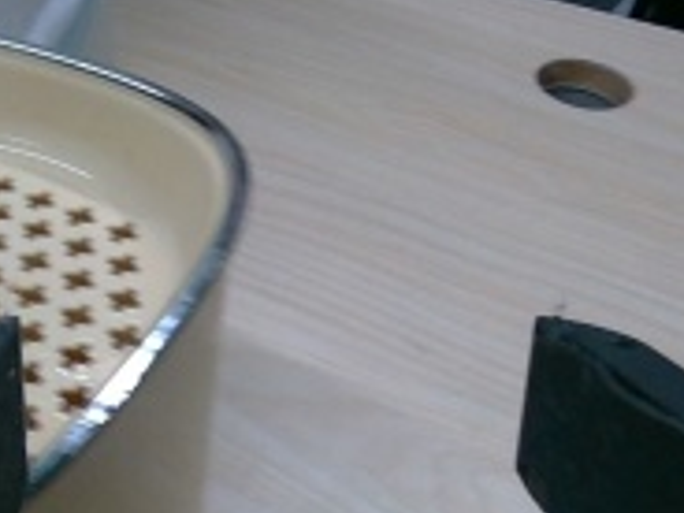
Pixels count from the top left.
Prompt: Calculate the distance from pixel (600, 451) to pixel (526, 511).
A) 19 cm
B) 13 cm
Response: A

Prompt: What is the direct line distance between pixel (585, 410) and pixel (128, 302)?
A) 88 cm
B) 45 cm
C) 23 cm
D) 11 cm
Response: D

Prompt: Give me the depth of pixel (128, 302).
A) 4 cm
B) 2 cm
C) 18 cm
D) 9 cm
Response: C

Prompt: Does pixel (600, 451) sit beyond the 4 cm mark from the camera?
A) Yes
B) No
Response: A

